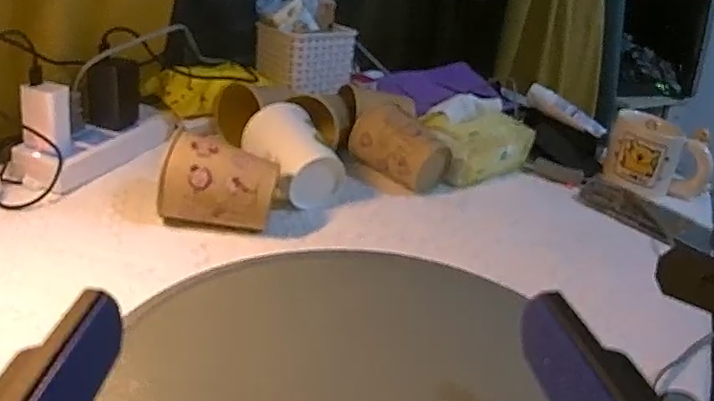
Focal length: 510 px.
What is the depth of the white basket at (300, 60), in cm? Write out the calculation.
Actual span ≈ 12.0 cm
Opposite edges: (257, 57), (352, 60)
Apparent span = √((352 − 257)² + (60 − 57)²) = 95 px
Depth = focal length × actual span / apparent span = 510 × 12.0 / 95 = 64.4 cm
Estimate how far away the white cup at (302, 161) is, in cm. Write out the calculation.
Actual span ≈ 10.1 cm
Opposite edges: (258, 111), (333, 196)
Apparent span = √((333 − 258)² + (196 − 111)²) = 113 px
Depth = focal length × actual span / apparent span = 510 × 10.1 / 113 = 45.6 cm
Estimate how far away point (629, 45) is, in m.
1.56
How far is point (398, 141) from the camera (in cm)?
47.7
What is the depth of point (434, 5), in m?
1.22
